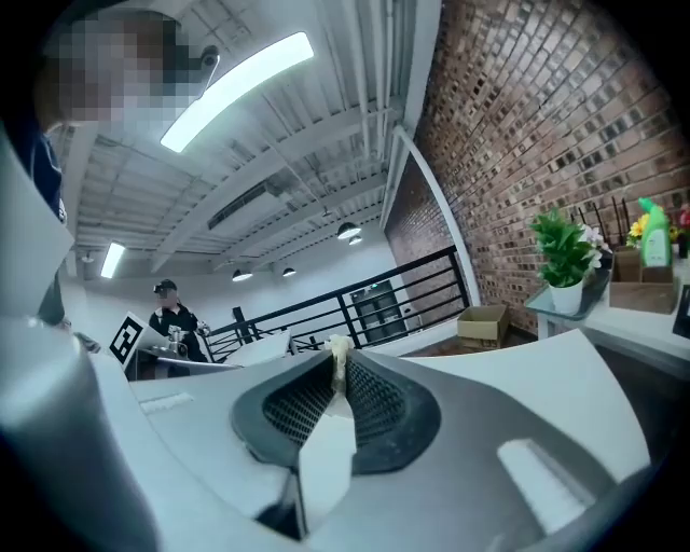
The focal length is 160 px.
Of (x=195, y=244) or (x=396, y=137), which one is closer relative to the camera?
(x=396, y=137)

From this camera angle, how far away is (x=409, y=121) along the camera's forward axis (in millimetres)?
1404

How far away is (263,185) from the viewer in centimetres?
200.3

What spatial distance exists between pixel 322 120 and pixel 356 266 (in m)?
3.70

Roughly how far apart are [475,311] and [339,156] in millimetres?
2695

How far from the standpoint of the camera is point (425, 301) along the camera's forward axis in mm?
3771

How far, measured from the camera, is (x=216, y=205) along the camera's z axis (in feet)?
5.54

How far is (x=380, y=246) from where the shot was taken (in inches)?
184.48

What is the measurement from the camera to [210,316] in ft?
10.99

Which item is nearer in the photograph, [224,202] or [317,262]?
[224,202]

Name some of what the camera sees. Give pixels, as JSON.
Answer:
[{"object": "person", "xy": [171, 318]}, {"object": "tissue", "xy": [340, 347]}]

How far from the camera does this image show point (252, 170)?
5.232 ft

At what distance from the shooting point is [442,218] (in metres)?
1.81

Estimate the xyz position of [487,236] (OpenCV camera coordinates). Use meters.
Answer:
(1.258, -0.259, 1.126)

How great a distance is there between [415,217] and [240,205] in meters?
2.83

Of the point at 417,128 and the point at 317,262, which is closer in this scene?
the point at 417,128

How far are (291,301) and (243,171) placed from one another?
389.2 cm

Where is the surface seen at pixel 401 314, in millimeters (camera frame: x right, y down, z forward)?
(2249, 1843, 5919)
